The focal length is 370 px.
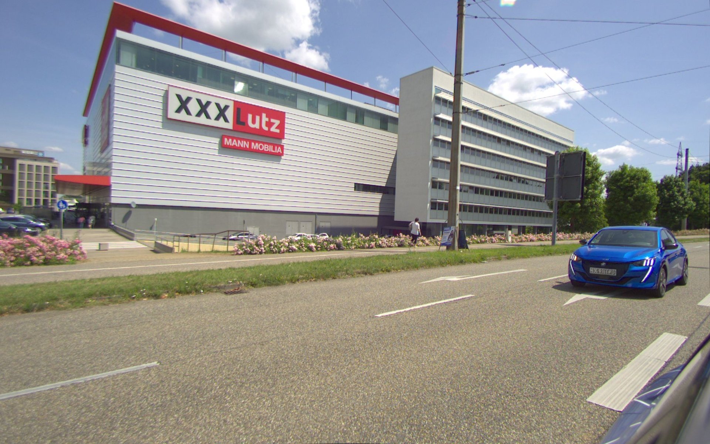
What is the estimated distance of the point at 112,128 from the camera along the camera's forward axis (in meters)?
46.7

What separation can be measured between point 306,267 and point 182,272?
2.98 meters

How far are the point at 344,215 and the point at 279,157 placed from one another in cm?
1697

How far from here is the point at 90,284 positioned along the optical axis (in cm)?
695

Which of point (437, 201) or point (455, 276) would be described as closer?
point (455, 276)

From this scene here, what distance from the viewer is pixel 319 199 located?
66783 millimetres

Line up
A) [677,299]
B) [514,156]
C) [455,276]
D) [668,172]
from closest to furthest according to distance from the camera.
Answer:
[677,299] < [455,276] < [668,172] < [514,156]

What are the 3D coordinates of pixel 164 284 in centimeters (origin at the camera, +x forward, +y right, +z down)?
(727, -369, 127)

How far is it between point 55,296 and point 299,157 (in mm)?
59039

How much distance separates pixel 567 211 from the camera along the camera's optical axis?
113 ft

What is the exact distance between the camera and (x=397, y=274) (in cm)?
1036

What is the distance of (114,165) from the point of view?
4705 cm

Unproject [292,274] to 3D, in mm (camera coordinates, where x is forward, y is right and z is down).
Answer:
(9096, -1427, 1345)

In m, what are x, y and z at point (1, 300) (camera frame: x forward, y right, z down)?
(5.75, -5.46, 1.25)

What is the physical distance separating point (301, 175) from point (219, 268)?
5600 cm

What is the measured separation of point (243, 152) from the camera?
5765 centimetres

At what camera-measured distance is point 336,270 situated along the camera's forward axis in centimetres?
980

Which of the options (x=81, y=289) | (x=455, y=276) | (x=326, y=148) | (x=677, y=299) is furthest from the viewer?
(x=326, y=148)

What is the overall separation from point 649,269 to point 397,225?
2850 inches

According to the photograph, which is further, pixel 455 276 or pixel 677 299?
pixel 455 276

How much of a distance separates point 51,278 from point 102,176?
152ft

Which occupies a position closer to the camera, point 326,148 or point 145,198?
point 145,198

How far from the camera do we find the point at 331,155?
6818 cm
